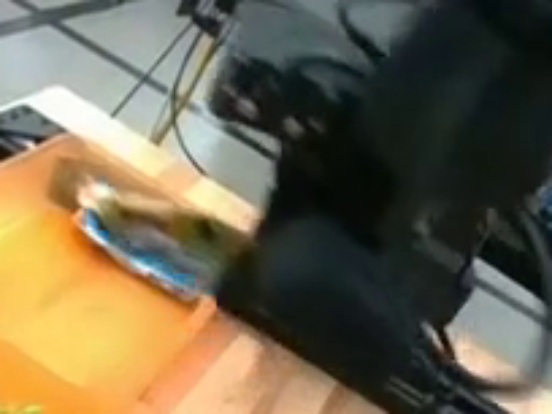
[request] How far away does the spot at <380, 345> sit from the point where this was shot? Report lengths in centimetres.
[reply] 31.2 centimetres from the camera.
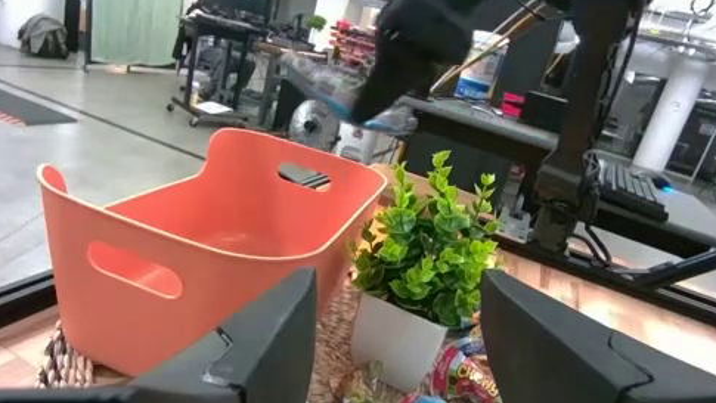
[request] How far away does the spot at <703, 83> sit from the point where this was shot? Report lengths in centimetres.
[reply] 378.5 centimetres from the camera.
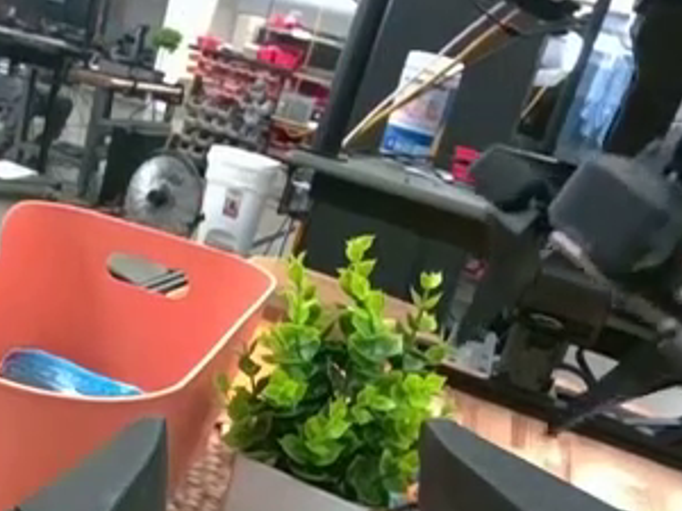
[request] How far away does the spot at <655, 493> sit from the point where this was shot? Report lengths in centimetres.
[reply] 62.8 centimetres from the camera.
